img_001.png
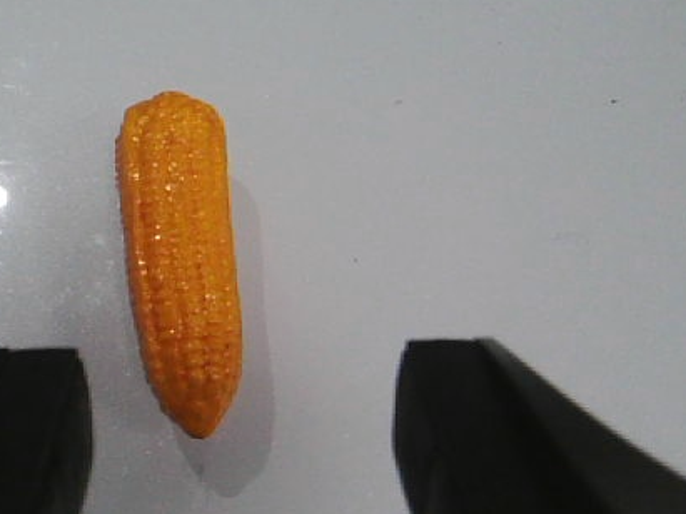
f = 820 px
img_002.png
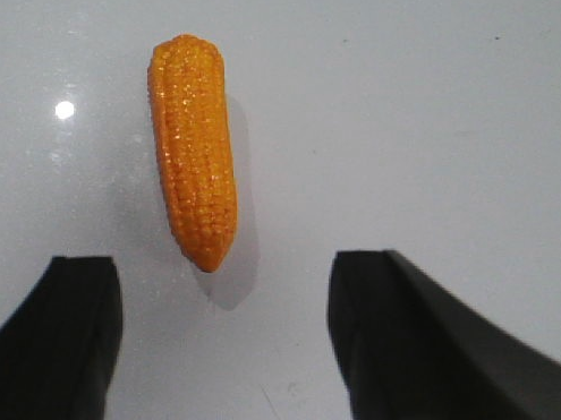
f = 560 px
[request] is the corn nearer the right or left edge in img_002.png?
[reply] left
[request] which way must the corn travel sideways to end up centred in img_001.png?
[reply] right
